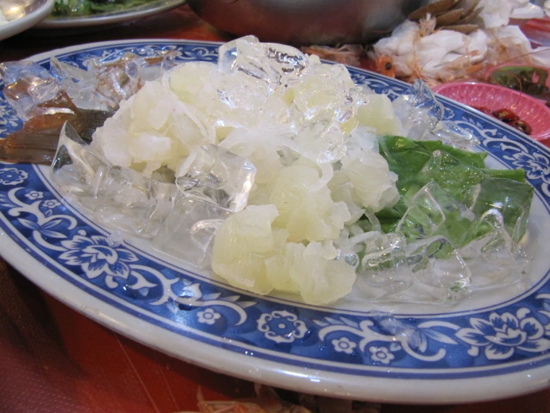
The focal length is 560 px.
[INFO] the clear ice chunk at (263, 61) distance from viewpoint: 30.3cm.
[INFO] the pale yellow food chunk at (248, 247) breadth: 3.4cm.
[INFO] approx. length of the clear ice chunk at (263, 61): 4.7cm.
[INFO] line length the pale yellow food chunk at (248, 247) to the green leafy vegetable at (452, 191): 11.8cm.
